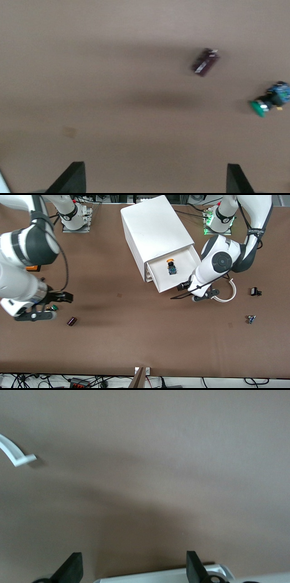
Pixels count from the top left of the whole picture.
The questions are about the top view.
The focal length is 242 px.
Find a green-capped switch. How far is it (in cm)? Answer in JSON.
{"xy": [269, 101], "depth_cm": 46.7}
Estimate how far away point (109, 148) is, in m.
0.513
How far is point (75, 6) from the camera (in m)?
0.453
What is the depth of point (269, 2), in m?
0.449
